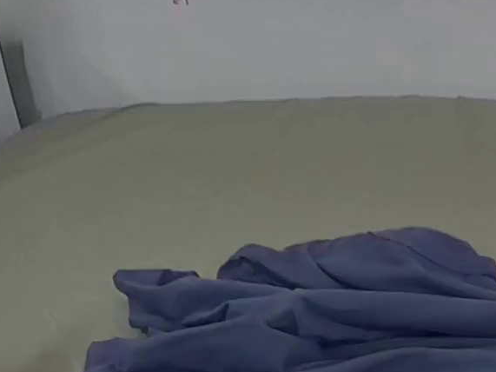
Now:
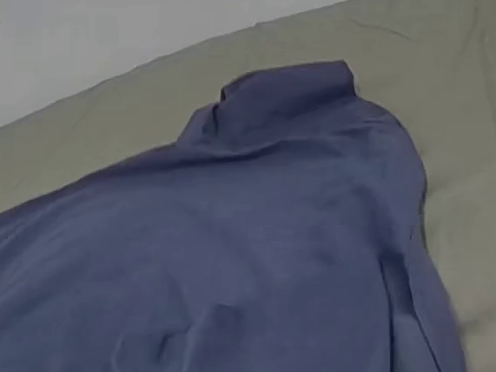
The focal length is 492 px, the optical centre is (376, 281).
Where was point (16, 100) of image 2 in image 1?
[181, 83]
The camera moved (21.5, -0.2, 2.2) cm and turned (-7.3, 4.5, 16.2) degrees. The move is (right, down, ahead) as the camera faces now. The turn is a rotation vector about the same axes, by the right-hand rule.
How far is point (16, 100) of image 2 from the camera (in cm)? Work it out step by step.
Match in image 1: (181, 83)
Lens distortion: too large to triangulate
Depth by eye ≈ 103.7 cm
